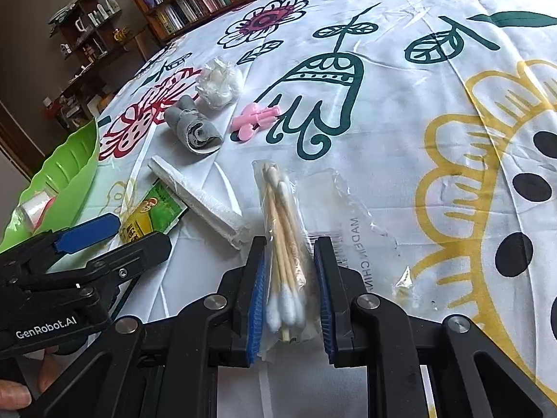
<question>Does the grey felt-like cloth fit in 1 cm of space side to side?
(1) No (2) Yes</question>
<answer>1</answer>
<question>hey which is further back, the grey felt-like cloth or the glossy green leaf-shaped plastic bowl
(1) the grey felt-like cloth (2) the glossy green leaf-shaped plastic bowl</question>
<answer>2</answer>
